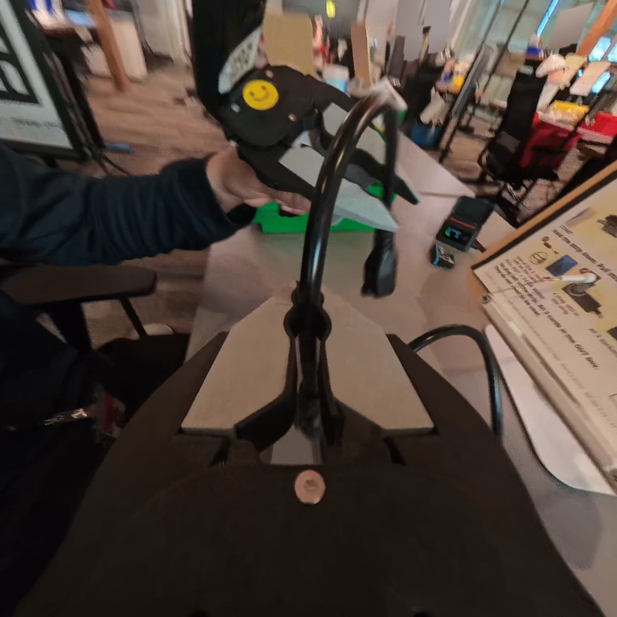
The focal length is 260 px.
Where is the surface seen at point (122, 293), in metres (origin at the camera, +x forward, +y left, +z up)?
(0.453, 0.326, 0.026)

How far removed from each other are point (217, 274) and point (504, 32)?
7.380 m

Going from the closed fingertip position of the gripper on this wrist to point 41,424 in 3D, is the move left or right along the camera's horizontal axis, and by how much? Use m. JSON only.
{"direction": "left", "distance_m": 0.282}

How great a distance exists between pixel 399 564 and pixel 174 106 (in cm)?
506.8

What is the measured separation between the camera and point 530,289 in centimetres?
30.2

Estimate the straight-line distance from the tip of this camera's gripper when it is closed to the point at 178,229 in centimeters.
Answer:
22.8

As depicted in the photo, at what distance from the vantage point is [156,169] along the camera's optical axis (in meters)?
2.337

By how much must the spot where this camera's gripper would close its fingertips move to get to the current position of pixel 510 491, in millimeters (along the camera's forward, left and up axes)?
(-100, -42, -52)

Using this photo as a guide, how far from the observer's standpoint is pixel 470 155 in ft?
12.736

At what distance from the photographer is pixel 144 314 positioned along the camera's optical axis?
1260 millimetres

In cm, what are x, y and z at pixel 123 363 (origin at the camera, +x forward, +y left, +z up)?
(45.3, 32.3, -9.6)

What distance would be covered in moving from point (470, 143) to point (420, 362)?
5776 mm

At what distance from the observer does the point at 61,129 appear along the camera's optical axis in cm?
51.8

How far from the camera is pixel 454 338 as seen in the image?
1.302 ft

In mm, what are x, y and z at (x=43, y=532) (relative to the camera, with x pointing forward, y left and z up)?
(276, 282, -239)

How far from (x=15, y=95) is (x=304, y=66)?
151.2 centimetres

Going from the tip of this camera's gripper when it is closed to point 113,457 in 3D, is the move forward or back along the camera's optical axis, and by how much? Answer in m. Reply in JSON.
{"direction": "back", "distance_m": 0.095}

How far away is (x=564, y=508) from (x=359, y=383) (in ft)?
1.163

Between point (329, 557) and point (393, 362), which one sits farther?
point (393, 362)

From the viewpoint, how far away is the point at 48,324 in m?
0.558

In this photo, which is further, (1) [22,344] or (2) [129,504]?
(1) [22,344]

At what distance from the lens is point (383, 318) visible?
406 millimetres

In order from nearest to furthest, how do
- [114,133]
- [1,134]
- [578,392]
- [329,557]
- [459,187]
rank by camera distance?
[329,557] < [578,392] < [1,134] < [459,187] < [114,133]

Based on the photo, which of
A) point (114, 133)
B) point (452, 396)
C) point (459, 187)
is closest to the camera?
point (452, 396)

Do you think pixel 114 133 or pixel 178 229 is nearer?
pixel 178 229

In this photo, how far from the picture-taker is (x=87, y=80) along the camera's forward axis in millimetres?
3844

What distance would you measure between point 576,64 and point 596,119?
6.952ft
